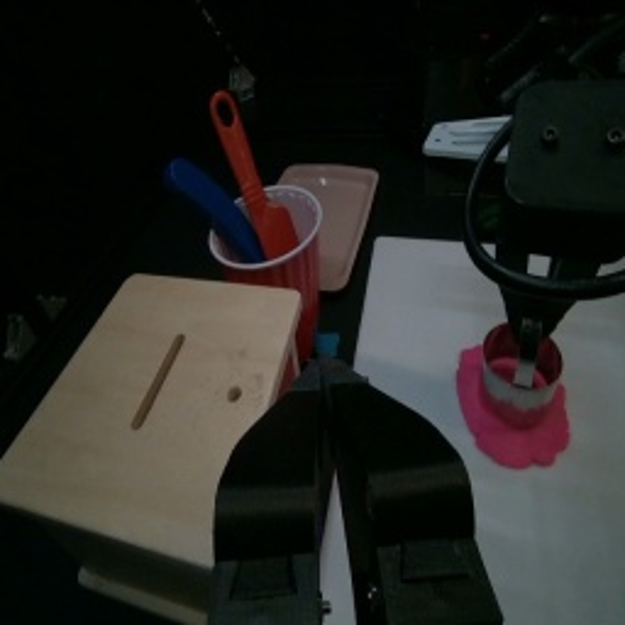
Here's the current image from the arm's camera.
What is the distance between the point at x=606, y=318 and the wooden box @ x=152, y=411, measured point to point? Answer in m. 0.400 meters
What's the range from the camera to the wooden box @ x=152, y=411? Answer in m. 0.223 meters
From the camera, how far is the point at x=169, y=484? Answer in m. 0.195 meters
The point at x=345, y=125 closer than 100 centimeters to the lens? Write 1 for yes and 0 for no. 1
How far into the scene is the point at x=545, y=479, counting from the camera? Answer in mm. 282 millimeters
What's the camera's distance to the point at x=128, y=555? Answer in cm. 19.4 centimeters
